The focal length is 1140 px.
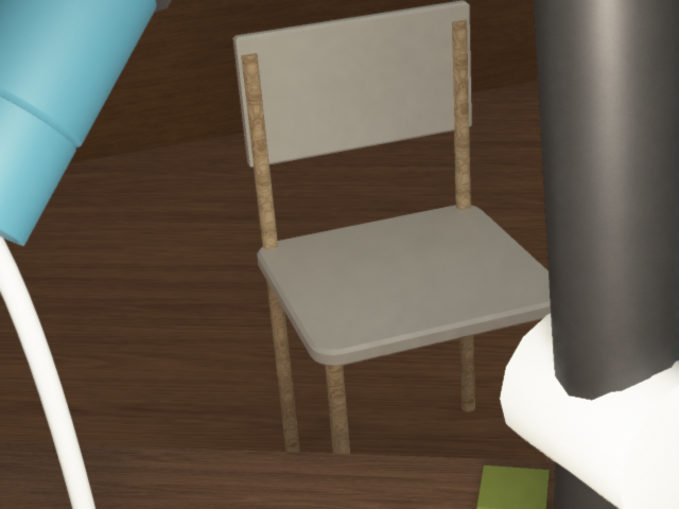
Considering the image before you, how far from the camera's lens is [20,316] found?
0.725 meters

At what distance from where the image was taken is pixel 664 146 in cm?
62.1

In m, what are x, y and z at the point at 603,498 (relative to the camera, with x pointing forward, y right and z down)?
(0.735, 0.171, 0.158)

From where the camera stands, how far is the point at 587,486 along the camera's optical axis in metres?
0.737

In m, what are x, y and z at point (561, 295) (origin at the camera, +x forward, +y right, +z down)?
(0.682, 0.134, 0.025)

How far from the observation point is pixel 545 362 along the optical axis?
0.738m

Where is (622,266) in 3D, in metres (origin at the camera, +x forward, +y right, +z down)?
(0.649, 0.162, 0.007)

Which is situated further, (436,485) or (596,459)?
(436,485)

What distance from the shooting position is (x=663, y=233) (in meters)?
0.647

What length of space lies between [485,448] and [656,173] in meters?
1.670

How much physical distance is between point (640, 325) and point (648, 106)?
13.8 centimetres

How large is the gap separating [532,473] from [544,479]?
1.3 centimetres

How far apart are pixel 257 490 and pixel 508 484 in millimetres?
218

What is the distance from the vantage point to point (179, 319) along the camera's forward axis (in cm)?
278.4

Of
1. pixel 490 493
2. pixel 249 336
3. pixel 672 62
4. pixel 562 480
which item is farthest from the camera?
pixel 249 336

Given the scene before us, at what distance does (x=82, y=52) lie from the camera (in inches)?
18.77

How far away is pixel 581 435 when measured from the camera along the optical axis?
704 millimetres

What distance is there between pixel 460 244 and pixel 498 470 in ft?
3.449

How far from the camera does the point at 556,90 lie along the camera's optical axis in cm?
61.5

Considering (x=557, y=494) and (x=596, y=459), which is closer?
(x=596, y=459)

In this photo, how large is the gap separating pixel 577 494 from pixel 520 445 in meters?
1.517

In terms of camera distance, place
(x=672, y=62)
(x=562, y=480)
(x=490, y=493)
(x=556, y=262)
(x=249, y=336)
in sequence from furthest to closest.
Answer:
(x=249, y=336) → (x=490, y=493) → (x=562, y=480) → (x=556, y=262) → (x=672, y=62)
